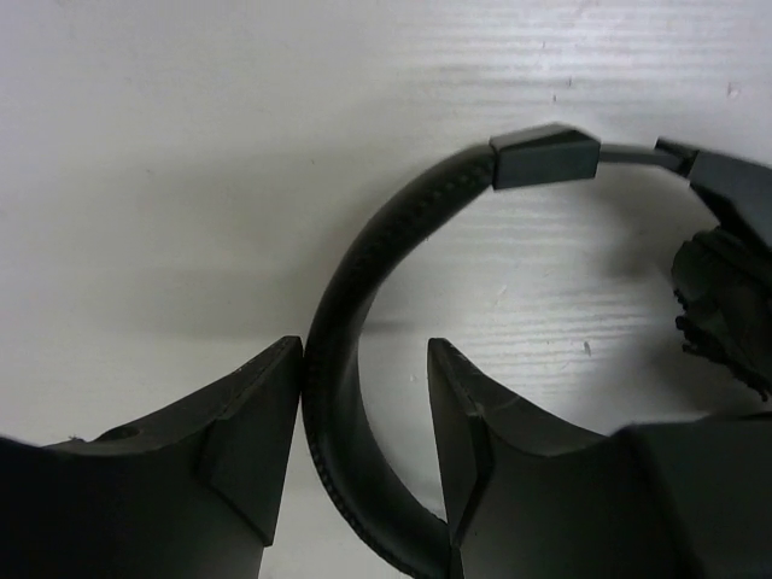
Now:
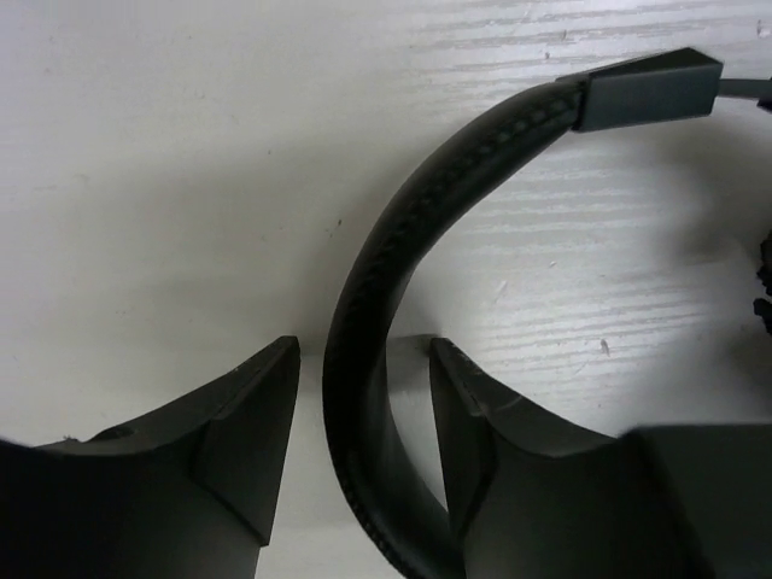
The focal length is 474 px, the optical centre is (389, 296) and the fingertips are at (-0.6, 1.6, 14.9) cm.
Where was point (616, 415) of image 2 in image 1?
[592, 408]
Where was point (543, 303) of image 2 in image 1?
[537, 306]
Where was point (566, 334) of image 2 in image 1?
[555, 335]
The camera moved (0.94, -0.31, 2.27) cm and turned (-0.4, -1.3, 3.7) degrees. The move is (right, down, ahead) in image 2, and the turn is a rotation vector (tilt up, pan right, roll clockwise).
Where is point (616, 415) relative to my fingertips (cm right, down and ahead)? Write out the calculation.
In image 1: (592, 408)
Lens distortion: small
With the camera's turn undone = (592, 408) rotated by (0.4, 1.3, -3.7) degrees = (611, 392)
Parallax in y = 392 - 415 = -23 px
Pixels from centre = 392 - 296 = 96 px
Depth = (focal length · move down - pixels from centre · move ahead) / parallax = (474 · (-0.31) - 96 · 2.27) / (-23) = (-146.94 - 217.92) / (-23) = -364.86 / (-23) = 15.9 cm
Right of the camera = (x - centre x) · depth / focal length = (616 - 389) · 15.9 / 474 = 7.6 cm
Down from the camera = (y - centre y) · depth / focal length = (415 - 296) · 15.9 / 474 = 4.0 cm
From the fingertips = (right, down, depth) - fingertips = (7.6, 4.0, 15.9) - (-0.6, 1.6, 14.9) = (8.2, 2.4, 1.0) cm
Between the fingers? no
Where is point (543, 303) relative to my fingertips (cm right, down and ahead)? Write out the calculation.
In image 1: (537, 306)
Lens distortion: small
With the camera's turn undone = (537, 306) rotated by (0.4, 1.3, -3.7) degrees = (549, 293)
Parallax in y = 293 - 303 = -10 px
Pixels from centre = 293 - 296 = -3 px
Depth = (focal length · move down - pixels from centre · move ahead) / parallax = (474 · (-0.31) - (-3) · 2.27) / (-10) = (-146.94 - (-6.81)) / (-10) = -140.13 / (-10) = 14.0 cm
Right of the camera = (x - centre x) · depth / focal length = (543 - 389) · 14.0 / 474 = 4.5 cm
Down from the camera = (y - centre y) · depth / focal length = (303 - 296) · 14.0 / 474 = 0.2 cm
From the fingertips = (right, down, depth) - fingertips = (4.5, 0.2, 14.0) - (-0.6, 1.6, 14.9) = (5.1, -1.4, -0.9) cm
Between the fingers? no
